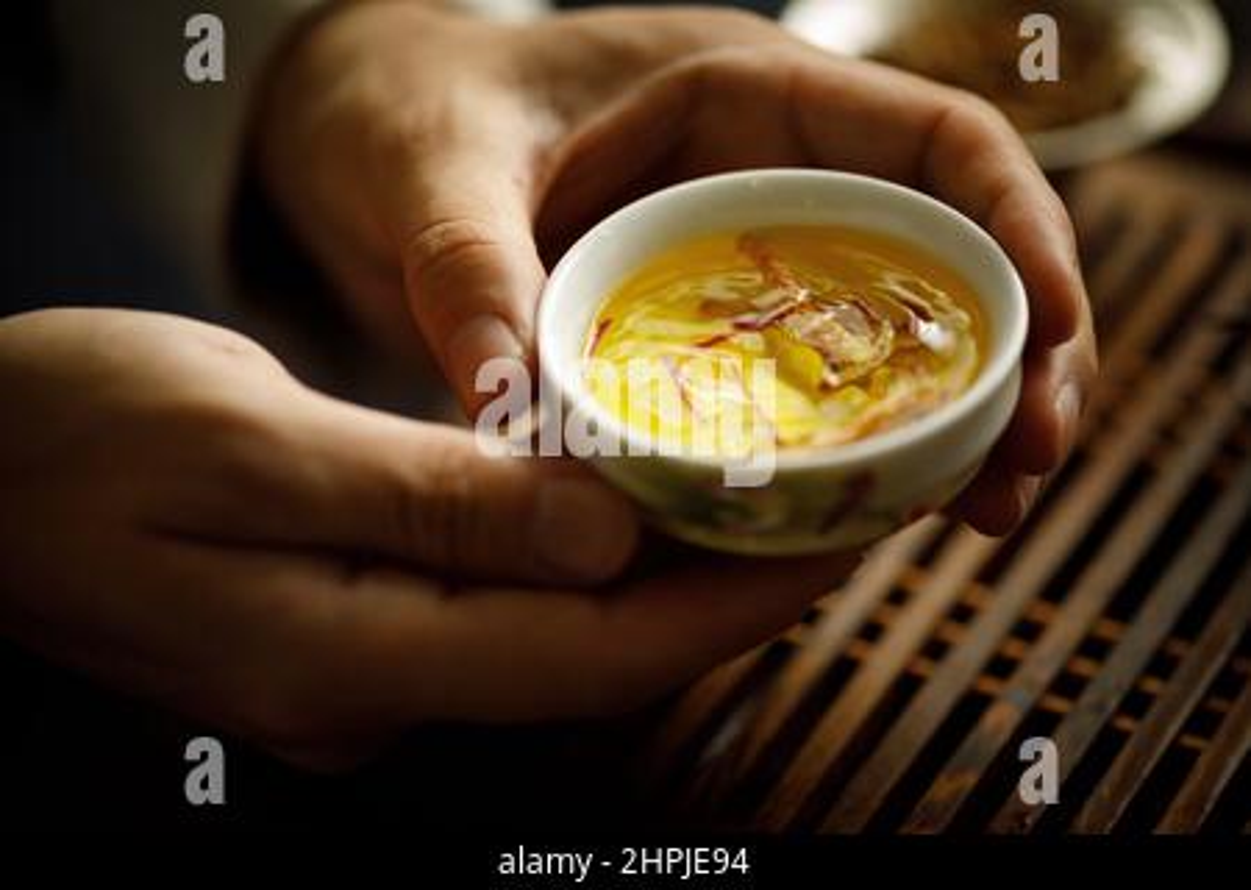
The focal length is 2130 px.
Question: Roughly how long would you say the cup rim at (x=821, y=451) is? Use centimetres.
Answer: 7.4

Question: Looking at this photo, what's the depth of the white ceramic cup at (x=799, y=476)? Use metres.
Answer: 0.317

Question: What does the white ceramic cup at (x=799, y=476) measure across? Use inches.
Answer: 2.9

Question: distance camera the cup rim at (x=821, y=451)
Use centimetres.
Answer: 33.0

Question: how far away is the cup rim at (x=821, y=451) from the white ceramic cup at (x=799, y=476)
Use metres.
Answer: 0.014

